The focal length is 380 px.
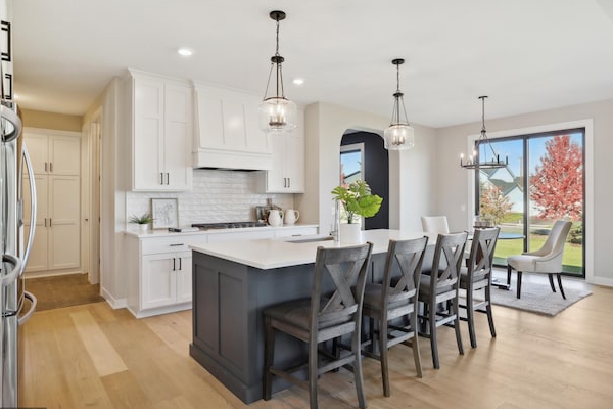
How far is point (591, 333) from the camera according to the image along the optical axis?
356 cm

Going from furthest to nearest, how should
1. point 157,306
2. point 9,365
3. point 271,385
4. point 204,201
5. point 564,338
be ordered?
point 204,201 > point 157,306 > point 564,338 > point 271,385 > point 9,365

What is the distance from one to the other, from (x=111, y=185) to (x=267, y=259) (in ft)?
10.4

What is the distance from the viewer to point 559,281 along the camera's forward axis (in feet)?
15.6

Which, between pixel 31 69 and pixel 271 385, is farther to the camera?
pixel 31 69

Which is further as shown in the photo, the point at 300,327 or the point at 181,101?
the point at 181,101

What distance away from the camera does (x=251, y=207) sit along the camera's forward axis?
18.3 feet

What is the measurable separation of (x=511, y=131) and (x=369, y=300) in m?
5.41

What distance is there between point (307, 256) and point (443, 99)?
4.10 metres

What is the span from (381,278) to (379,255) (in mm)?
213

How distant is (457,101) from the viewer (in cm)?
564

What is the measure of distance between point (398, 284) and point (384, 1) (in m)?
2.07

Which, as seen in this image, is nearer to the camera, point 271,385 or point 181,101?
point 271,385

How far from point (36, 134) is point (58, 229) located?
1567 mm

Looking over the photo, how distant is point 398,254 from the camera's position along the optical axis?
2.49 m

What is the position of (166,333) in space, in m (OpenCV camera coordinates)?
(-1.33, 1.22, 3.57)

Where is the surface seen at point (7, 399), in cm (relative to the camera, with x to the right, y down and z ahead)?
(-139, 90, 175)

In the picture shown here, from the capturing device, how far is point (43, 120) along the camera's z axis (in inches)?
243

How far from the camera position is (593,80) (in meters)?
4.64

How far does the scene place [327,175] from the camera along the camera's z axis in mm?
5714

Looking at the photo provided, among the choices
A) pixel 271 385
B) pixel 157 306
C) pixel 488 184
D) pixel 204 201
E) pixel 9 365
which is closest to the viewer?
pixel 9 365

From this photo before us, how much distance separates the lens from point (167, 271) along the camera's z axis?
4.17 metres

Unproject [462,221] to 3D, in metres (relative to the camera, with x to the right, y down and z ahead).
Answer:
(3.00, 0.33, 7.25)
